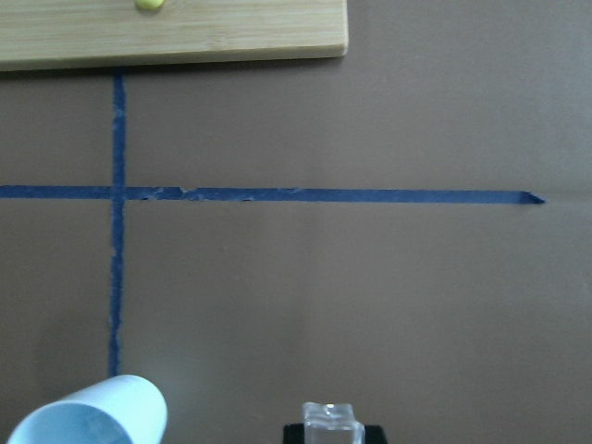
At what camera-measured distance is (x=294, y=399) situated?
1.044 ft

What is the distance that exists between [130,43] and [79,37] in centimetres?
3.9

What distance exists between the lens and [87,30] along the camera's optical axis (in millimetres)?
317

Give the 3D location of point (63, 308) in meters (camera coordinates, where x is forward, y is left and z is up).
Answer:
(0.323, 0.177, -0.066)

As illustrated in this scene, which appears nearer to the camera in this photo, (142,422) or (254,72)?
(142,422)

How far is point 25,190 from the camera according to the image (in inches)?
12.88

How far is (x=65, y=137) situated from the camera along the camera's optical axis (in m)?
0.329

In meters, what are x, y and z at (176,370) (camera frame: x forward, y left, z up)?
(0.320, 0.091, -0.112)

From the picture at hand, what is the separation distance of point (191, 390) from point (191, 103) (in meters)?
0.218

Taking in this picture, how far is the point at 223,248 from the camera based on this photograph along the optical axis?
0.324m

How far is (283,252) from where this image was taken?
0.323 metres

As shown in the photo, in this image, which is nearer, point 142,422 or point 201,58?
point 142,422

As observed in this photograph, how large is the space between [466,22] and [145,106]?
256 mm

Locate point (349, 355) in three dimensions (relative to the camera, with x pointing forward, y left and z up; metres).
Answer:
(0.319, -0.039, -0.101)

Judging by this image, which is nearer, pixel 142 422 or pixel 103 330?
pixel 142 422

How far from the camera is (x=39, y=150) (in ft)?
1.077

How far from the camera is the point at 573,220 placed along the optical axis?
0.321 meters

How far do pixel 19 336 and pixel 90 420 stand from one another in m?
0.084

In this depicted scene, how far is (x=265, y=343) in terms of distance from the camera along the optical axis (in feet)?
1.051

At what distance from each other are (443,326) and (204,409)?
0.188m

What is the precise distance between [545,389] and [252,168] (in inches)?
10.76
